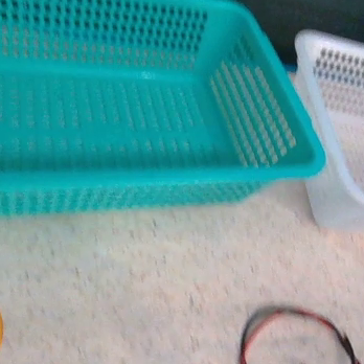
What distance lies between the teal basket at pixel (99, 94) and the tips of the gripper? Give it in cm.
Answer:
41.3 centimeters.
